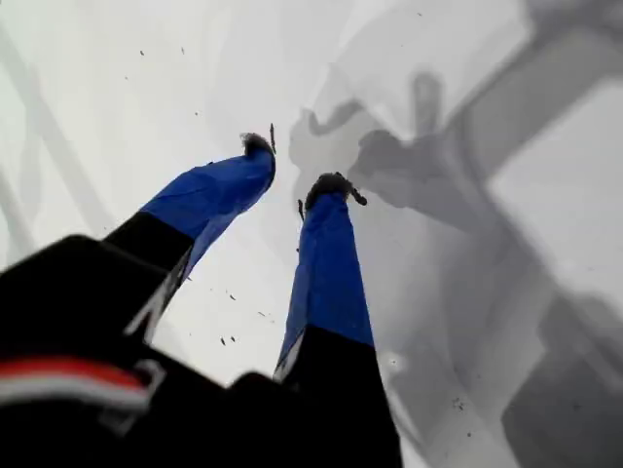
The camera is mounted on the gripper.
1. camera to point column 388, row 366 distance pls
0.18 meters
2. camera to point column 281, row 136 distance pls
0.18 meters
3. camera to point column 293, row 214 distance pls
0.19 meters
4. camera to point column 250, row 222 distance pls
0.21 meters
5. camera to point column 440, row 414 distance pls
0.17 meters
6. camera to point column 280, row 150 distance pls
0.18 meters
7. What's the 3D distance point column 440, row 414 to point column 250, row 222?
0.11 meters
